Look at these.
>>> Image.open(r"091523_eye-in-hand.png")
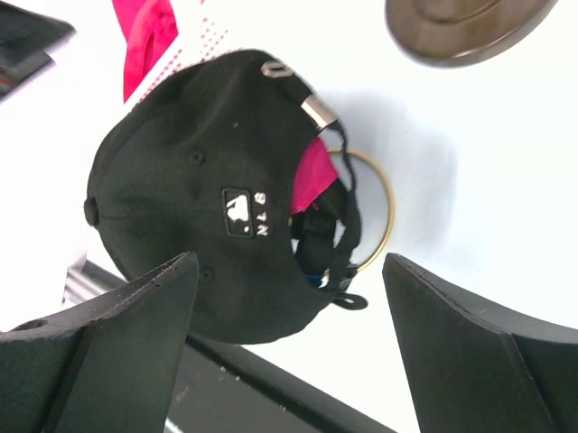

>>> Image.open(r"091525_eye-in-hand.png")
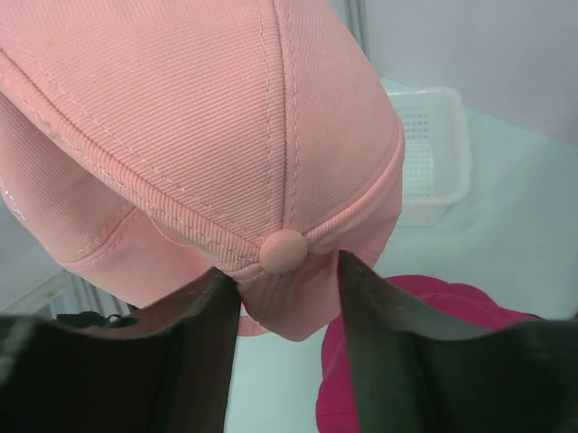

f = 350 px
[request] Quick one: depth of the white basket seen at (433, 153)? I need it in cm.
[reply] 64 cm
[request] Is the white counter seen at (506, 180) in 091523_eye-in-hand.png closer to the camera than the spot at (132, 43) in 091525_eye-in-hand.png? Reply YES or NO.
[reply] NO
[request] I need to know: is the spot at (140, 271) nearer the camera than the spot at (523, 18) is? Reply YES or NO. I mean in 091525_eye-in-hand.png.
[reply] YES
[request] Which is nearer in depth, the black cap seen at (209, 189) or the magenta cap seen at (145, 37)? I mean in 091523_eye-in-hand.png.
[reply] The black cap
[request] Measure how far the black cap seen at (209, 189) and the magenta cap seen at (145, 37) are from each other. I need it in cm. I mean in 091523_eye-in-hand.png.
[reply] 52 cm
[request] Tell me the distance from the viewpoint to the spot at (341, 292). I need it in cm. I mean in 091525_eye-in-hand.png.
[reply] 14 cm
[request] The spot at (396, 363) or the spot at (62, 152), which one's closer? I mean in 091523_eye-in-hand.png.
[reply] The spot at (396, 363)
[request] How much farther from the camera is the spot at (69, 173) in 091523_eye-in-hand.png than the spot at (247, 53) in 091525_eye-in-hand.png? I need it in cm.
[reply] 64 cm
